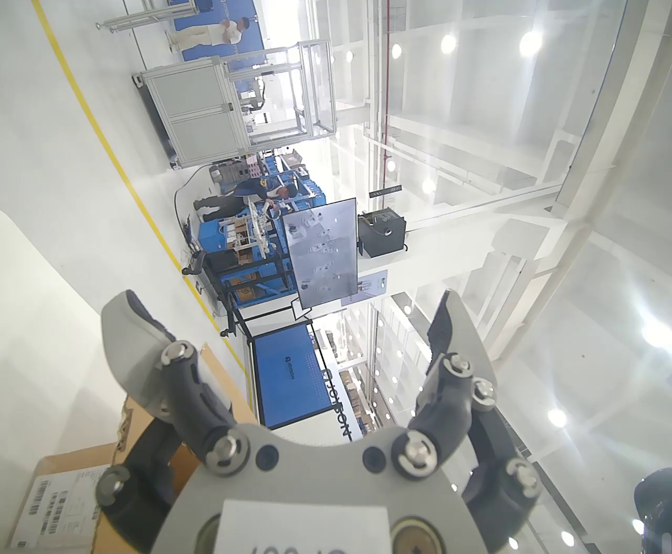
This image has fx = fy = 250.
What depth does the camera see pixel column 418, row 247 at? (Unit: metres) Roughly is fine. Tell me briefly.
Pixel column 418, row 247 appears at a camera distance of 3.9 metres.
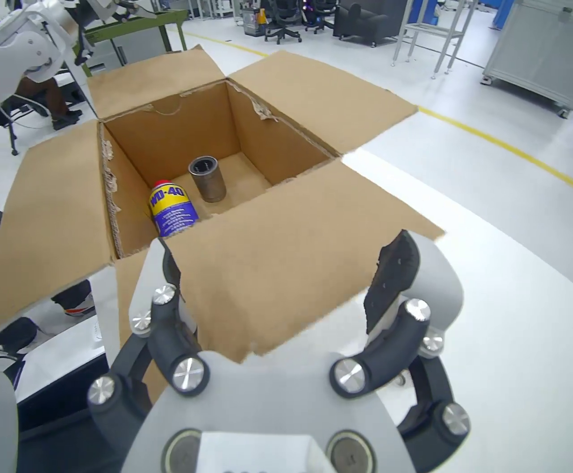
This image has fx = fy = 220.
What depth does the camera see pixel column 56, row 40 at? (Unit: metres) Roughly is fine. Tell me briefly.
Pixel column 56, row 40 appears at a camera distance of 0.3 metres.
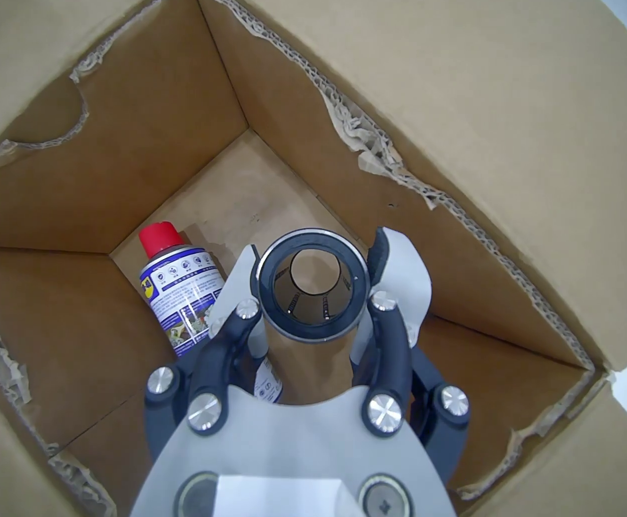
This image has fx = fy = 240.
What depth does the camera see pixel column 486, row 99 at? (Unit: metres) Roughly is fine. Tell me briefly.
Pixel column 486, row 99 appears at a camera distance of 0.1 metres.
